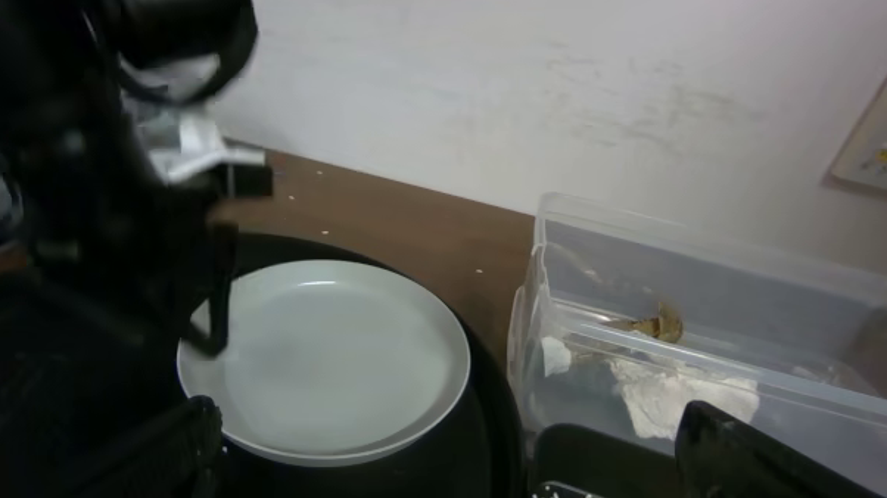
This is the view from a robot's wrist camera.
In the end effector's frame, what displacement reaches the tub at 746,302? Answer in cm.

It's 27.2 centimetres right, 15.5 centimetres down and 30.5 centimetres forward.

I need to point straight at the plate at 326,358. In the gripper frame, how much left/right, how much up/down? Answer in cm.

Shift 8.5 centimetres left and 13.7 centimetres down.

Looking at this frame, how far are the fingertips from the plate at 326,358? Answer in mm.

That's about 255 millimetres.

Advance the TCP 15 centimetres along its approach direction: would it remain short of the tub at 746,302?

Yes.

